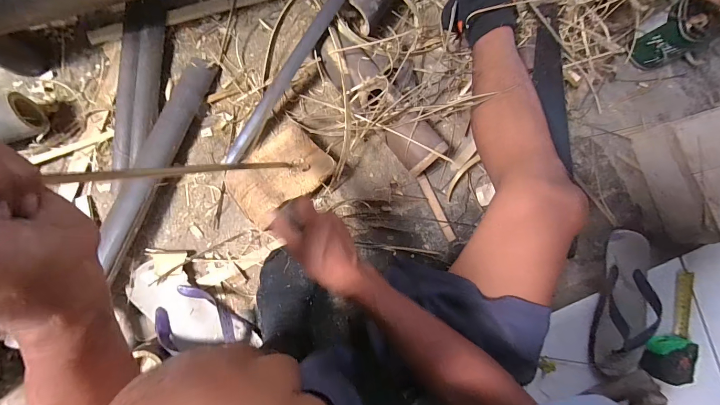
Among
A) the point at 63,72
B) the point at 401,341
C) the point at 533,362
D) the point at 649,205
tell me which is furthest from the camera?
the point at 649,205

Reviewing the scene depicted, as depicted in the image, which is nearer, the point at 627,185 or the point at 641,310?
the point at 641,310

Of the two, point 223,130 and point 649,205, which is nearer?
point 223,130

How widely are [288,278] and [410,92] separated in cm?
38.6

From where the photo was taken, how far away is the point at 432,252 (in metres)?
0.59

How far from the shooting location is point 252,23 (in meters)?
0.57

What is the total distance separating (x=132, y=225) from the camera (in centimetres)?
50.5

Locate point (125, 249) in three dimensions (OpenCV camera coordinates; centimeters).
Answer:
(-37.8, 7.7, 50.6)

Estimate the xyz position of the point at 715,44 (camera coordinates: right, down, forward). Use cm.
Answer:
(75.8, -33.8, 67.0)

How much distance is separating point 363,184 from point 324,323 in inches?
10.01

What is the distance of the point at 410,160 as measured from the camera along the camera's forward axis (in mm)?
549

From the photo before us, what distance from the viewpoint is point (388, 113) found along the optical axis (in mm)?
554

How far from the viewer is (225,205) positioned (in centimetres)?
56.0

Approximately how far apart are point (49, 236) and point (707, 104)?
3.440ft

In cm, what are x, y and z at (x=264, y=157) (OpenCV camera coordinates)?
(-16.2, -7.6, 53.1)

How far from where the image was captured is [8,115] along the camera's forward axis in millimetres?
451

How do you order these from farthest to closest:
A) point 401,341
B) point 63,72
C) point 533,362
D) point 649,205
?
point 649,205 → point 63,72 → point 533,362 → point 401,341

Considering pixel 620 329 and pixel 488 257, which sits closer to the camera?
pixel 488 257

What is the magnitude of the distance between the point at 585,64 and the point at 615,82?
14.5cm

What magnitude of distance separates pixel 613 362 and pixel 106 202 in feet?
3.01

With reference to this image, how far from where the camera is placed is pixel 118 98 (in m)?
0.53

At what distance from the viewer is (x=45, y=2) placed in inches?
17.08

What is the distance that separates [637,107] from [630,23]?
167 millimetres
